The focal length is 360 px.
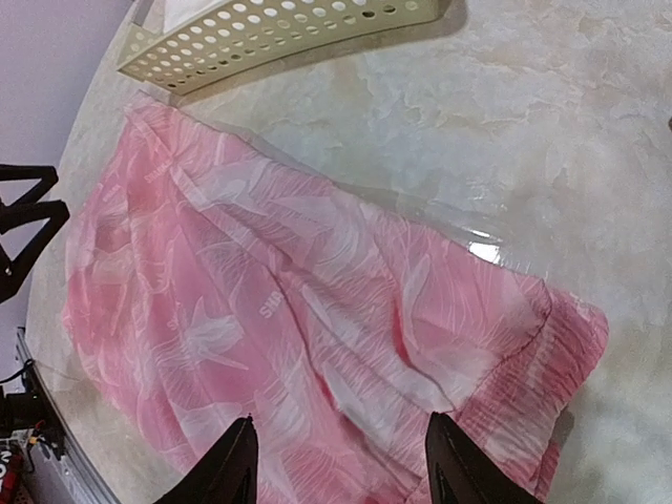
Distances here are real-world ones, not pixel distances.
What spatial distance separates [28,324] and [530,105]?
31.47 inches

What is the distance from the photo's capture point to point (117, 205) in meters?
0.33

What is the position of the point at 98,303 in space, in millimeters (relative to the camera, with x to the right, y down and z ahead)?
(-241, 54, 303)

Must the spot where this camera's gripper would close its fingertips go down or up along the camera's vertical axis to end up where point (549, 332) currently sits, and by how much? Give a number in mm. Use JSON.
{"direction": "up", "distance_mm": 21}

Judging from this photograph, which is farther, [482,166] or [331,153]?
[331,153]

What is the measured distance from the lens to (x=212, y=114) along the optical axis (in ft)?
0.97

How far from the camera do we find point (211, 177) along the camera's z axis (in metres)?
0.26

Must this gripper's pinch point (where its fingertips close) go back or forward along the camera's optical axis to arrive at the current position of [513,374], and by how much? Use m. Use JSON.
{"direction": "forward", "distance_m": 0.034}

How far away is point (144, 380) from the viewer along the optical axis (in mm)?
239

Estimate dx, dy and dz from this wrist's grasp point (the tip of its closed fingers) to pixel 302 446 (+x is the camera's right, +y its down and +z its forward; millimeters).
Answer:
(-20, 53, 80)

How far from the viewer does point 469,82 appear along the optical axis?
194mm

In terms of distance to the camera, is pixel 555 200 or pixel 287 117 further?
pixel 287 117

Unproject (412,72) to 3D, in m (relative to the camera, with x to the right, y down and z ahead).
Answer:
(0.049, -0.116, 0.212)

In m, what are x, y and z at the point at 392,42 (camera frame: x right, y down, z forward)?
(0.038, -0.147, 0.222)

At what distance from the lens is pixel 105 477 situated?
31.8 centimetres

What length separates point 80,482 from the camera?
1.150 feet

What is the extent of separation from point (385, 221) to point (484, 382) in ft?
0.32

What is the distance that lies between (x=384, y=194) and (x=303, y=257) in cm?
6.0

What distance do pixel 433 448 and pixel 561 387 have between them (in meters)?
0.07

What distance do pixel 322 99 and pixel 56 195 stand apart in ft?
1.75

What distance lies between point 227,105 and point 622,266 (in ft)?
1.03

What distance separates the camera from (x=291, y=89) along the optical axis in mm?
256

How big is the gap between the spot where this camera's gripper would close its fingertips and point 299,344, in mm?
82

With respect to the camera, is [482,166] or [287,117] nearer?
[482,166]

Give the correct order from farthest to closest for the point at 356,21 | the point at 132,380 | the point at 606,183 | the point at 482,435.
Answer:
the point at 132,380 → the point at 356,21 → the point at 606,183 → the point at 482,435

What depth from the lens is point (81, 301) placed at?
0.32 metres

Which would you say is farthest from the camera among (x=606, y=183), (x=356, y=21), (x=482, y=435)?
(x=356, y=21)
